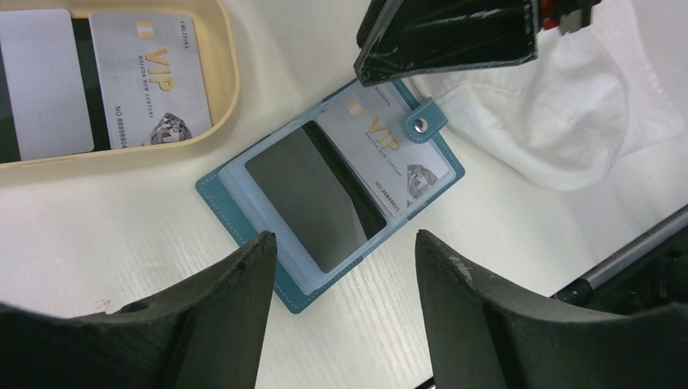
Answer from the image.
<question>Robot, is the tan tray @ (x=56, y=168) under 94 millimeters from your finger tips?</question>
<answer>No.</answer>
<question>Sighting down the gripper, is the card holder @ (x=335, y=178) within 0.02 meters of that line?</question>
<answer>No.</answer>
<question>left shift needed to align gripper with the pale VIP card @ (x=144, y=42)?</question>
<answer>Yes.</answer>
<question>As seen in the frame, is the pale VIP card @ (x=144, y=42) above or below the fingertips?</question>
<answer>Above.</answer>
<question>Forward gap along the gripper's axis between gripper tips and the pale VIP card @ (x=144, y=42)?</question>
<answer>12.4 centimeters.</answer>
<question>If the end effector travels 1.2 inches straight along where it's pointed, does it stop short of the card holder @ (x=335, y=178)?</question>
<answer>Yes.</answer>
